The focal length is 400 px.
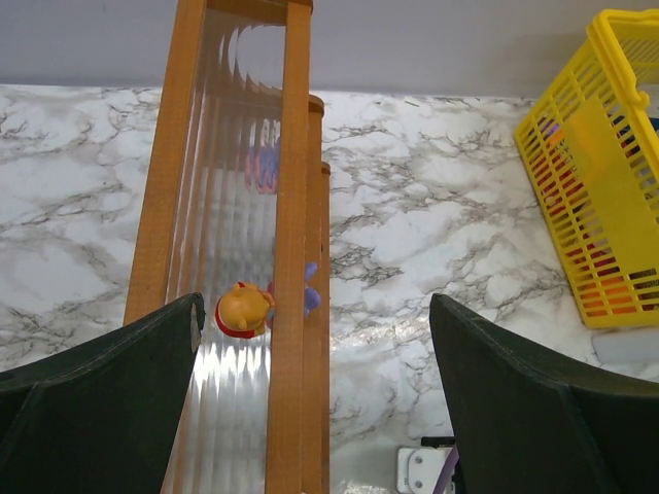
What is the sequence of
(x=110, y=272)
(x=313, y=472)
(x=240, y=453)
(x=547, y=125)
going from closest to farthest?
(x=240, y=453) → (x=313, y=472) → (x=110, y=272) → (x=547, y=125)

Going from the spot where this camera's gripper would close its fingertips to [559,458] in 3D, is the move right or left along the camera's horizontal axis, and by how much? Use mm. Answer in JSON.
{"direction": "right", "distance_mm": 44}

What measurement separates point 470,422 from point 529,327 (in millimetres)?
601

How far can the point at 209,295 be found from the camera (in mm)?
253

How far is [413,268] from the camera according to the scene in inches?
24.36

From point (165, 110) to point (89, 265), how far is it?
0.32 meters

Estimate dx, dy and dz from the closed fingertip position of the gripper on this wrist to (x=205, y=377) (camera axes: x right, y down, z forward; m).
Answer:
(-0.069, 0.056, 0.089)

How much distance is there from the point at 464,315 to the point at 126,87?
2.140ft

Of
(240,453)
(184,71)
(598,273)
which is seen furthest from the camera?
(598,273)

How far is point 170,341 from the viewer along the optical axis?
0.12 m

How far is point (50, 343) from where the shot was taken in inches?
18.44

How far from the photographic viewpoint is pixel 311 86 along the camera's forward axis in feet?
2.23

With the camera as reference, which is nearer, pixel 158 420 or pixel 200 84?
pixel 158 420

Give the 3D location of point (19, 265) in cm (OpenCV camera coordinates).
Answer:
(-38.2, 1.6, 48.7)

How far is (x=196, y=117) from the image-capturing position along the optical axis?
286 mm

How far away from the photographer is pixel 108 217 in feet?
1.74

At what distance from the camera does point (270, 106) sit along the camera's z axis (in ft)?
1.02

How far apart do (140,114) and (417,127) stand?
1.482 feet

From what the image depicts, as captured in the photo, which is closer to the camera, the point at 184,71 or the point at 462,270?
the point at 184,71

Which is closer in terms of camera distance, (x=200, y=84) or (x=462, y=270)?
(x=200, y=84)

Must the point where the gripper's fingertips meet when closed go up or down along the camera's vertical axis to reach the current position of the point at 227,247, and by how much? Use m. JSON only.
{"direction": "up", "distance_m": 0.022}

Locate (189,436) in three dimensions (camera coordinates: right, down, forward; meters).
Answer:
(-0.081, 0.105, 0.228)

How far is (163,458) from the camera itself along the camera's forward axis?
0.377 ft

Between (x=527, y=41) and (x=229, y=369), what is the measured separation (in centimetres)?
70.7

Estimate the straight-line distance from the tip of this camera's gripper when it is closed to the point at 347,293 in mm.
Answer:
433

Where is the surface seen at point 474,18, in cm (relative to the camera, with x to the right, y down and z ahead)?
(21.2, -34.9, 59.6)

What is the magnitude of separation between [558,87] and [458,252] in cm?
30.6
